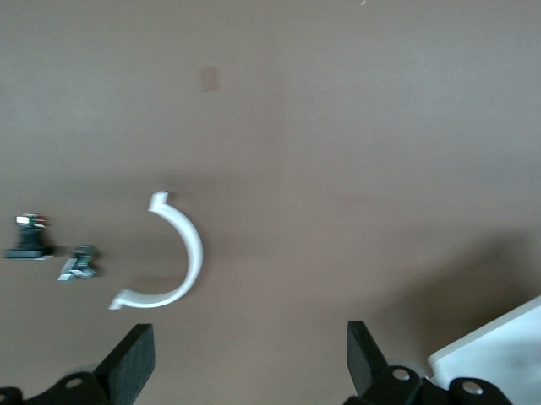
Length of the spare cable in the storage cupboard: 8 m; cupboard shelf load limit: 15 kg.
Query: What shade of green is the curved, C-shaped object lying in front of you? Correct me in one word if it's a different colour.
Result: White
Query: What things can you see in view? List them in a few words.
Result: Curved white arc, two small dark objects, white-edged object, black gripper fingers
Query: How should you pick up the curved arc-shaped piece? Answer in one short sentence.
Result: Close the fingers across its narrow width near the middle of the curve, then lift it straight up.
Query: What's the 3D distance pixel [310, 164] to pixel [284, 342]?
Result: 28.1cm.
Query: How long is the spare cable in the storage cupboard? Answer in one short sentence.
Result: The spare cable is 8 m long.
